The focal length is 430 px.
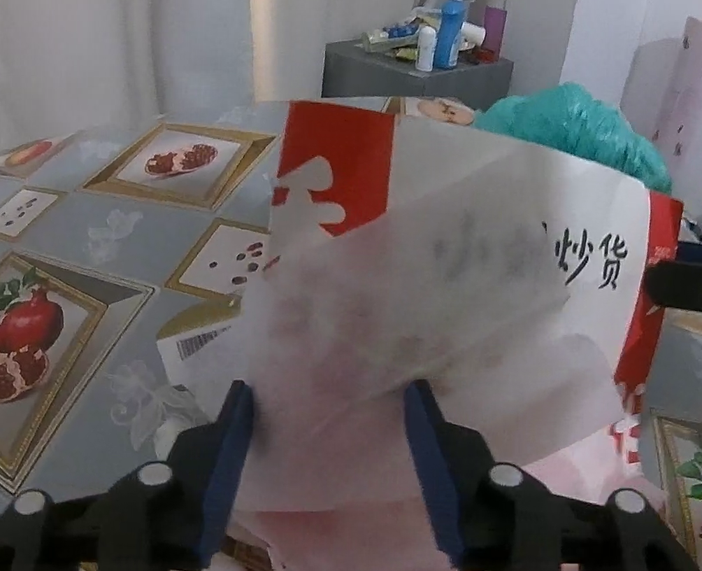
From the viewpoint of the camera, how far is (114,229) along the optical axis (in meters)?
0.256

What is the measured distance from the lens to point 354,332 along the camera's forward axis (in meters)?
0.112

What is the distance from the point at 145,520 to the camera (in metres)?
0.058

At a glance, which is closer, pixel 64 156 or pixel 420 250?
pixel 420 250

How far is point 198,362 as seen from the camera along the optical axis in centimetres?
12.4

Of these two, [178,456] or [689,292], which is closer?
[178,456]

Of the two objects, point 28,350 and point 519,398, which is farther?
point 28,350

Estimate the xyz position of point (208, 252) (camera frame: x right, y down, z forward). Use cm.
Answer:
(-8.4, -2.0, 24.6)

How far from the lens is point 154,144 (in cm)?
35.0

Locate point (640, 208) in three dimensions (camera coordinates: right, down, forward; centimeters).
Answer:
(11.8, -3.1, 14.5)

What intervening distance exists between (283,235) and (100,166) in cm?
30.2

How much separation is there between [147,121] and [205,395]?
0.377 m

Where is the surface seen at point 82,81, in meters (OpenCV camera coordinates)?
(-0.595, -0.466, 0.755)

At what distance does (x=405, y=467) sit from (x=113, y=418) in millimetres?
127

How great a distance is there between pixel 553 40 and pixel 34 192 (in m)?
1.362

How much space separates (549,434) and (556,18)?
1364 millimetres

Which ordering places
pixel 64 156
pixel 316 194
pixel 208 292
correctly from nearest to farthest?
1. pixel 316 194
2. pixel 208 292
3. pixel 64 156

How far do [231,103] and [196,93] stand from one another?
91 mm

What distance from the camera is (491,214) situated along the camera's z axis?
0.114 metres

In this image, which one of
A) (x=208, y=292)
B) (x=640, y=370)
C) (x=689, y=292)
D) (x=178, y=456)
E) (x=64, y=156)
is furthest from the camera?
(x=64, y=156)

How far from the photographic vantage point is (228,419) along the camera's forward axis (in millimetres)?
95

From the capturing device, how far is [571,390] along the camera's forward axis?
12.5 centimetres

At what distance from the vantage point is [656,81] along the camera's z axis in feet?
3.862
